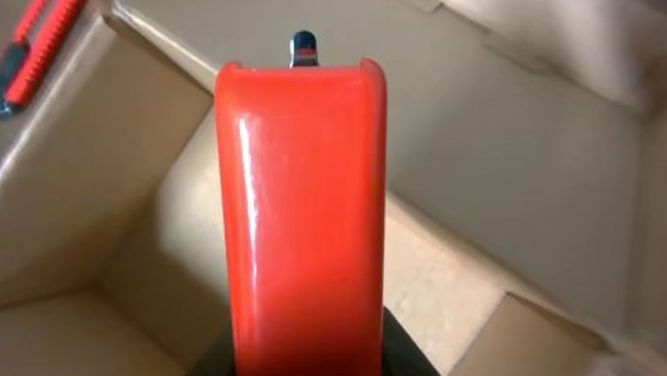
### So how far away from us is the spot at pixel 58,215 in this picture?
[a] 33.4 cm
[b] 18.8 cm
[b]

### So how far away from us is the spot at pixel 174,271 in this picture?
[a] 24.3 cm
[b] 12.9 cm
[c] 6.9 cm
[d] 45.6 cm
[a]

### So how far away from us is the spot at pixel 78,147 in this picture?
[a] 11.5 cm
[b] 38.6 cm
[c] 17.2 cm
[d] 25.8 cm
[c]

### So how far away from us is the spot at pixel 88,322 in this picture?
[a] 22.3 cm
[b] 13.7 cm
[a]

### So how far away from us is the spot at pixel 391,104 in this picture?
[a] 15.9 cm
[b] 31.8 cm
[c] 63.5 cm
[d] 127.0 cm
[a]

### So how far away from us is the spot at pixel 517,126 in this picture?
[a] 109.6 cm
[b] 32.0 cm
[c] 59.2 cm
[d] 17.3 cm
[d]

